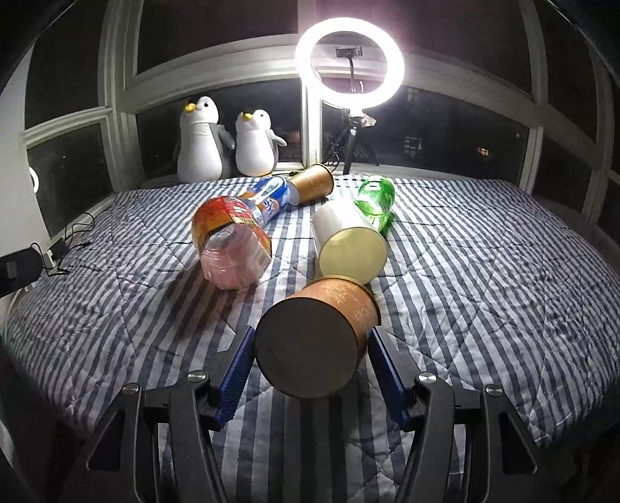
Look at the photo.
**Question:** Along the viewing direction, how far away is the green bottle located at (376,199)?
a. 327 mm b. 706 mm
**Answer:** a

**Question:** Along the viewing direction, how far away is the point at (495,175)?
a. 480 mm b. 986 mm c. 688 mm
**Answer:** c

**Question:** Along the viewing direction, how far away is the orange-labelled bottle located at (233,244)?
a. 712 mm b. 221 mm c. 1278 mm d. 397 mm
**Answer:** b

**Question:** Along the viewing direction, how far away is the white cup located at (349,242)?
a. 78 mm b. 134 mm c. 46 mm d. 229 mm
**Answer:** d

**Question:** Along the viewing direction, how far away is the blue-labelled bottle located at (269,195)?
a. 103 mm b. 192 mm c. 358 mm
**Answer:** c

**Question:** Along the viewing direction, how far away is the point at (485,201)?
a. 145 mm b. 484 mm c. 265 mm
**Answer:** b

